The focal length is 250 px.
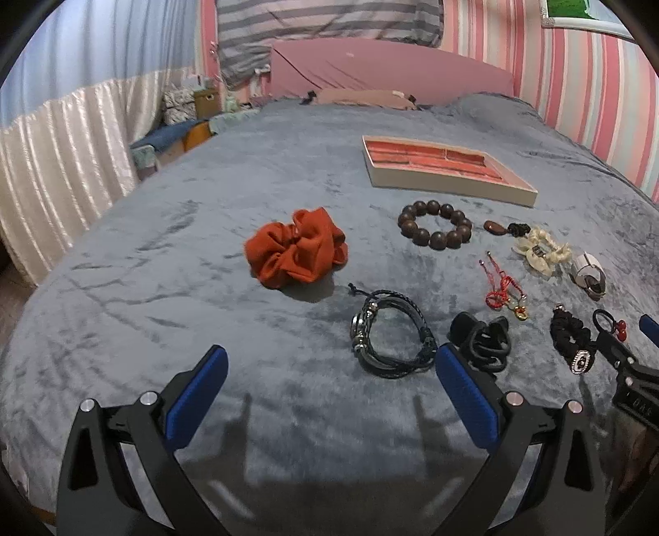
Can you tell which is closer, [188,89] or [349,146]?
[349,146]

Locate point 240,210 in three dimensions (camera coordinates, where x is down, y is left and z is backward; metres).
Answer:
(-0.081, 0.121, -0.320)

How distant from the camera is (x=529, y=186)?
0.367 metres

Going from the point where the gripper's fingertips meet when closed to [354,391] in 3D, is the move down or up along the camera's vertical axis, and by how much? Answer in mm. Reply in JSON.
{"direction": "down", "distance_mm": 43}

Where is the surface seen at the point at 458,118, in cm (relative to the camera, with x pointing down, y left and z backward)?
(-94.4, -79.9, -122.9)

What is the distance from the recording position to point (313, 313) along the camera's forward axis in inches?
7.80

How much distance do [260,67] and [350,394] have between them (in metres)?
2.207

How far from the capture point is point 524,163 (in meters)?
0.622

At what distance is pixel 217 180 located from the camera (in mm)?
411

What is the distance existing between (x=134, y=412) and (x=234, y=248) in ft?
0.724

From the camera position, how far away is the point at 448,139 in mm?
704

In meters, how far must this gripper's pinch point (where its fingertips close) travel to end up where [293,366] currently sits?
0.051

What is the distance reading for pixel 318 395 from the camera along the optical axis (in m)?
0.147

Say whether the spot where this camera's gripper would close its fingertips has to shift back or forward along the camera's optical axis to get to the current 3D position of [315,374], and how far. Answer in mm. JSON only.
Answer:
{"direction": "forward", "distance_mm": 27}

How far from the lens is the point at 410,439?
0.397ft

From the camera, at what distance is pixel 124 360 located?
0.148 m

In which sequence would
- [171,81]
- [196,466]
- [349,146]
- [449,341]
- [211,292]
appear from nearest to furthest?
[196,466], [449,341], [211,292], [349,146], [171,81]

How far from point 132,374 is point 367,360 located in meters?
0.181

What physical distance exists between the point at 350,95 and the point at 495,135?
99.7 cm

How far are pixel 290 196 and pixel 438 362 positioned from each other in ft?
0.998

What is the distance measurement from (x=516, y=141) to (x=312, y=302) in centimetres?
117.5

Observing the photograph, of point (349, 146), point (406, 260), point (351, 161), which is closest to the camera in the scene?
point (406, 260)

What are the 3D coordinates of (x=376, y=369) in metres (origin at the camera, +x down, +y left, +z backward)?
(0.067, -0.031, -0.161)

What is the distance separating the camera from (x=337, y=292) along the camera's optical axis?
0.214 metres

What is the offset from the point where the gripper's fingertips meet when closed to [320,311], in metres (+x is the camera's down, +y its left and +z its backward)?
(-0.003, 0.008, -0.070)

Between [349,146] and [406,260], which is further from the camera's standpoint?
[349,146]

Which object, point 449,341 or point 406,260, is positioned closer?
point 449,341
